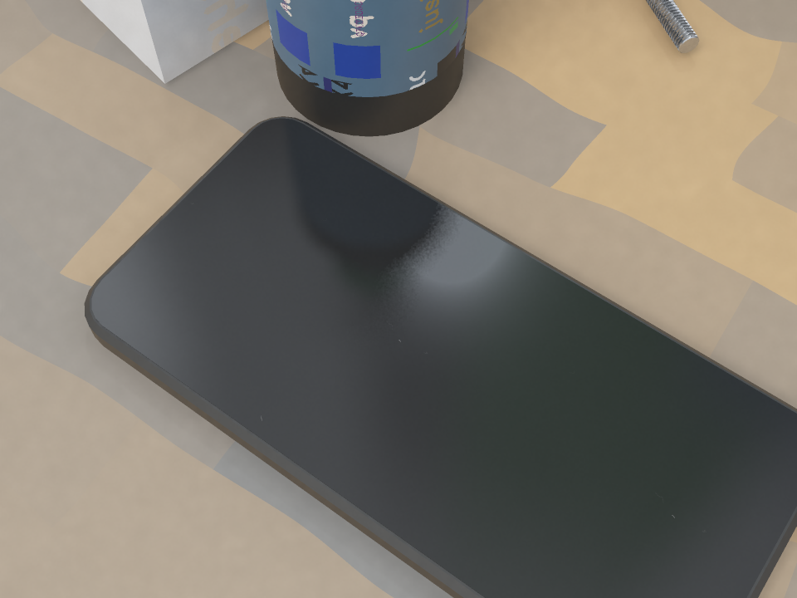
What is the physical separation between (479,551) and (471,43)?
0.459 ft

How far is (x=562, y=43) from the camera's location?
0.901 feet

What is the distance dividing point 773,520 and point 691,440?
0.022 metres

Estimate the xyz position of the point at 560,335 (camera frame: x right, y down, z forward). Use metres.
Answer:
(0.035, 0.008, 0.222)

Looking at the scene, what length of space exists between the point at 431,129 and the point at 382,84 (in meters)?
0.023

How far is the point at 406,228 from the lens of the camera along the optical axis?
23.5 cm

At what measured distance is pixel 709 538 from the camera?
0.200m

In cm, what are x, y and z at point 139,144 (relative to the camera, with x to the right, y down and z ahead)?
(-6.5, -3.9, 25.8)

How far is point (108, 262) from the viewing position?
24.1 cm

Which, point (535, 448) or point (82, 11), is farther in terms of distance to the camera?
point (82, 11)

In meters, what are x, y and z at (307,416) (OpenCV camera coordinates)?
(-0.019, 0.024, 0.212)

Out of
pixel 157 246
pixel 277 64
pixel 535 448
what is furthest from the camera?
pixel 277 64

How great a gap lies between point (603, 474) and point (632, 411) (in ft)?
0.051

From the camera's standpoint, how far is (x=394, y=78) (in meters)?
0.242

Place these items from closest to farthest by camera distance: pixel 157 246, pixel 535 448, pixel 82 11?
1. pixel 535 448
2. pixel 157 246
3. pixel 82 11

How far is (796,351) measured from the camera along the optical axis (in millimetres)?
229

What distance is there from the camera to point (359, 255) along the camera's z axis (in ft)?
0.761

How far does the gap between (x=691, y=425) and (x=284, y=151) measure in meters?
0.113

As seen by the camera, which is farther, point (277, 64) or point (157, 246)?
point (277, 64)

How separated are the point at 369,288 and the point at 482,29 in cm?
9.1

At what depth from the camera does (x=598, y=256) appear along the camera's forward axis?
0.242 meters

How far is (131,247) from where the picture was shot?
23.3 cm

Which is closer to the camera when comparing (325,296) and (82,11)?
(325,296)
